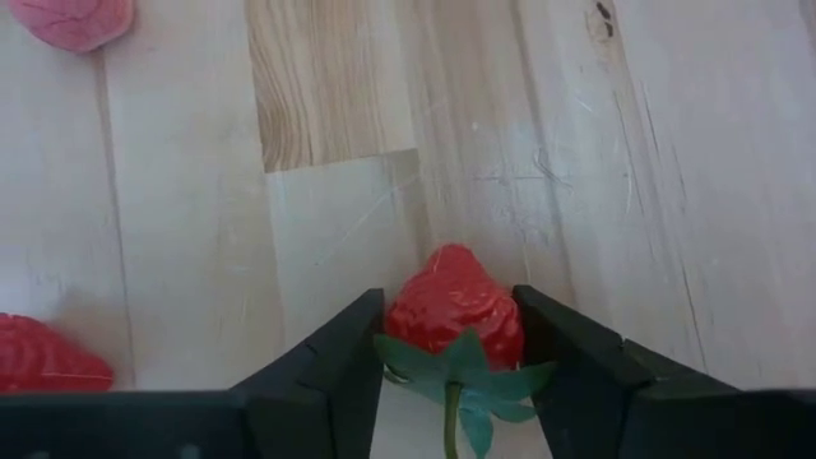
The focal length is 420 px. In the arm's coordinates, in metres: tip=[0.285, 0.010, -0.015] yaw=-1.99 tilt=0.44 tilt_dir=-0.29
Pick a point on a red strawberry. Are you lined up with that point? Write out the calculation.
Red strawberry: at (454, 310)
Spot straight below the gripper: (449, 302)
Offset right in the picture ≈ 0.001 m
Offset up in the picture ≈ 0.000 m
Picture right, in the arm's axes = (cos(yaw), sin(yaw)) = (cos(-1.99), sin(-1.99)) = (-0.407, -0.913)
Picture up, in the arm's axes = (-sin(yaw), cos(yaw)) = (0.913, -0.407)
Move = offset right × picture right + offset up × picture up = 0.001 × (-0.407, -0.913) + 0.000 × (0.913, -0.407) = (0.000, -0.001) m
Target = tip + move = (0.285, 0.010) + (0.000, -0.001) = (0.285, 0.009) m
Length of the move = √(0.000² + (-0.001)²) = 0.001 m
Lined up (within 0.02 m)? 0.001 < 0.02, so yes
